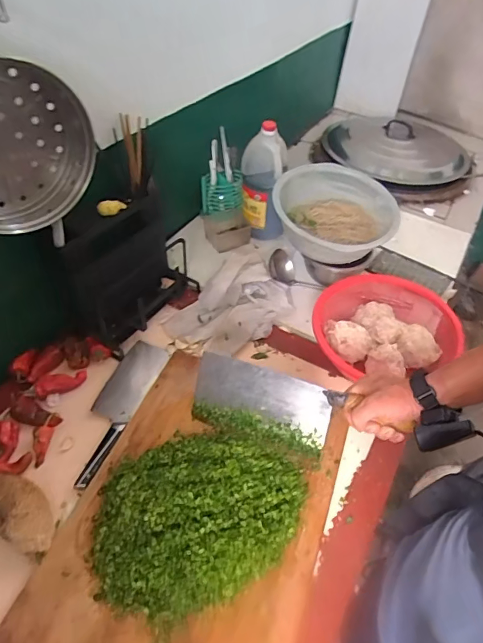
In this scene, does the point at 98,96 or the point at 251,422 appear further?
the point at 98,96

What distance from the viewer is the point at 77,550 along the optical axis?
669mm

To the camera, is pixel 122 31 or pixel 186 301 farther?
pixel 186 301

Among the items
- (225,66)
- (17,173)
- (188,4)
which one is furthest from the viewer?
(225,66)

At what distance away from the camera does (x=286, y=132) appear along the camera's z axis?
62.28 inches

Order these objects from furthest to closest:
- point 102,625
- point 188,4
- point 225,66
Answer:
point 225,66 → point 188,4 → point 102,625

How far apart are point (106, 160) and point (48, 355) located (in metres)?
0.392

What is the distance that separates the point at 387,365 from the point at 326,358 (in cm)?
12.9

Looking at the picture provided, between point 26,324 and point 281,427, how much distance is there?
519 millimetres

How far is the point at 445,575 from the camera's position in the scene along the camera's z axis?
35.7 cm

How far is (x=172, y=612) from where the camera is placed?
601 mm

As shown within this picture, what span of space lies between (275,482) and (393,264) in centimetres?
63.4

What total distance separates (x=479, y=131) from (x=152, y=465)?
1742mm

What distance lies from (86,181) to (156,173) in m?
0.366

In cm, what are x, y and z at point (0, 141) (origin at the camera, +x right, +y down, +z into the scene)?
(-35.4, -26.8, 66.7)

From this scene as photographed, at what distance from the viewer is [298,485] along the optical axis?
2.341 ft

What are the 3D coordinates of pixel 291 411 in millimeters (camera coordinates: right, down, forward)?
(78, 137, 677)

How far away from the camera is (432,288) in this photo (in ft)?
3.324

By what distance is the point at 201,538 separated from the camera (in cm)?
65.1

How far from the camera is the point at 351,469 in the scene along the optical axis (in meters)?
0.753

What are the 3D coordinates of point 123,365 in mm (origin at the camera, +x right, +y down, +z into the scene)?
(-228, 85, 888)

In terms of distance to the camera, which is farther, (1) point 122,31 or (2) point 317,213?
(2) point 317,213

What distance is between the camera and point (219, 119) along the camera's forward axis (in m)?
1.167
